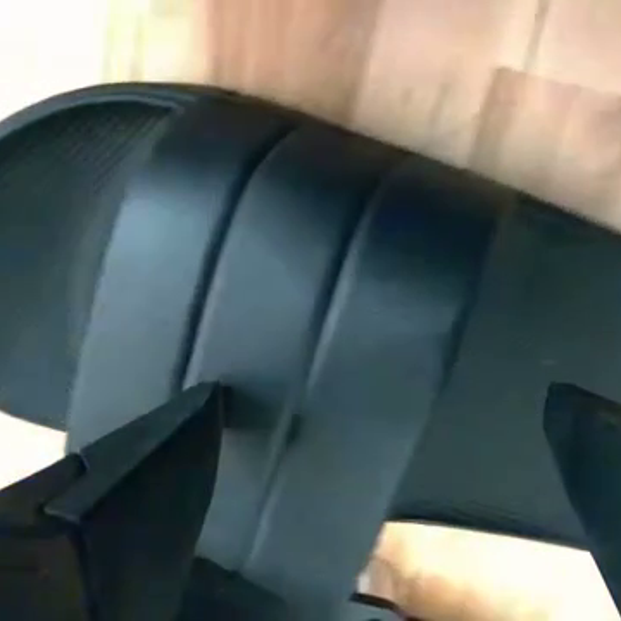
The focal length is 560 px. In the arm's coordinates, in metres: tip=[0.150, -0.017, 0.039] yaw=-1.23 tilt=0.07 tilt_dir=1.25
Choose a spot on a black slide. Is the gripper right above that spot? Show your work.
Black slide: at (171, 240)
Spot straight below the gripper: (396, 403)
Gap right in the picture ≈ -0.045 m
Gap up in the picture ≈ 0.032 m
Picture right, in the arm's axes = (cos(yaw), sin(yaw)) = (cos(-1.23), sin(-1.23)) = (0.334, -0.942)
Picture up, in the arm's axes = (-sin(yaw), cos(yaw)) = (0.942, 0.334)
Move = gap right · picture right + gap up · picture up = -0.045 · (0.334, -0.942) + 0.032 · (0.942, 0.334) = (0.015, 0.053) m
Target = tip + move = (0.150, -0.017) + (0.015, 0.053) = (0.165, 0.036) m
Distance to move = √(0.015² + 0.053²) = 0.055 m
Lined up (within 0.02 m)? 0.055 ≥ 0.02, so no
